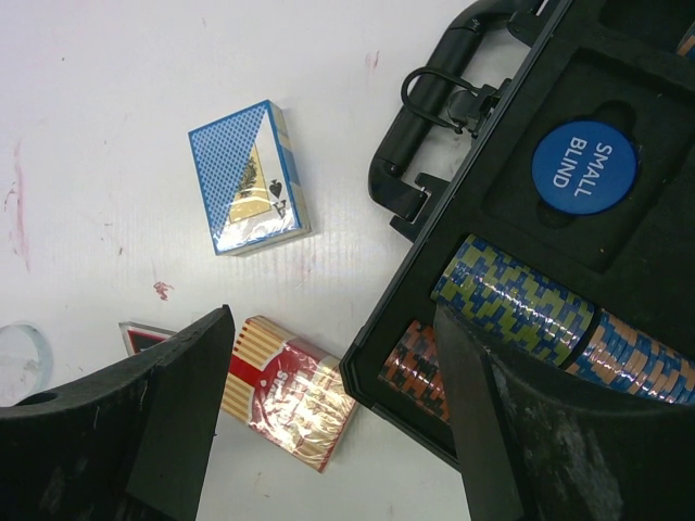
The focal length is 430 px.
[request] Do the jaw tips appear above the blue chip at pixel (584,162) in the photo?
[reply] No.
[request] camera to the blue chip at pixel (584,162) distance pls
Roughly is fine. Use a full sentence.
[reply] The image puts the blue chip at pixel (584,162) at a depth of 9 inches.
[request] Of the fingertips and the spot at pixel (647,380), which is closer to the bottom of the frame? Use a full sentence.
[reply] The spot at pixel (647,380) is nearer the bottom of the frame than the fingertips.
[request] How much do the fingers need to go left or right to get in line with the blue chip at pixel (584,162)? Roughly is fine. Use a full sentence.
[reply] The off-center distance of the blue chip at pixel (584,162) from the gripper centerline is 5 inches right.
